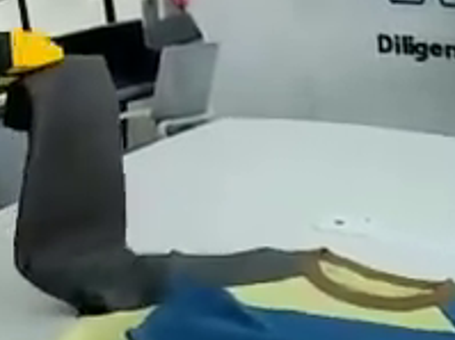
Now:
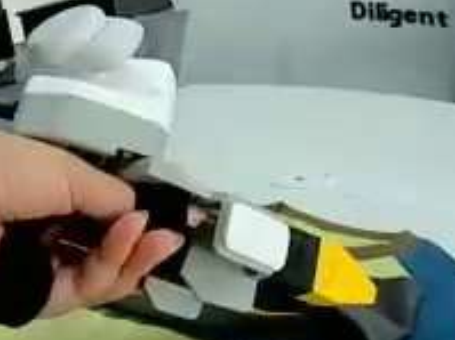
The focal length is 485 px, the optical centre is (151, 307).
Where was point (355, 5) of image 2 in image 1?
[382, 39]
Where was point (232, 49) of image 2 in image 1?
[259, 81]
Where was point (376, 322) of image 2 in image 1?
moved
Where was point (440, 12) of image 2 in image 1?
out of view
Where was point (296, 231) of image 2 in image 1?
moved
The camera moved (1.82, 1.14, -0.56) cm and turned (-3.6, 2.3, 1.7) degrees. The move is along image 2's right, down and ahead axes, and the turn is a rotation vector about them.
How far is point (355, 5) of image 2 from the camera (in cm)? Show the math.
Match in image 1: (382, 39)
Lens distortion: too large to triangulate
Depth: about 201.2 cm
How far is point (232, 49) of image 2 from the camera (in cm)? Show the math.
Match in image 1: (259, 81)
Lens distortion: too large to triangulate
Depth: about 244.9 cm
